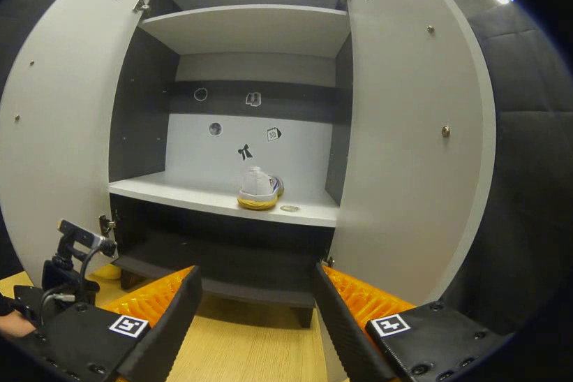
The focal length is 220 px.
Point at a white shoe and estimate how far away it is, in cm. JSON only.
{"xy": [261, 191], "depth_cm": 36.0}
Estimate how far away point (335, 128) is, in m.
0.543
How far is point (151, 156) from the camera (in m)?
0.568
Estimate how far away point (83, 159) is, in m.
0.314
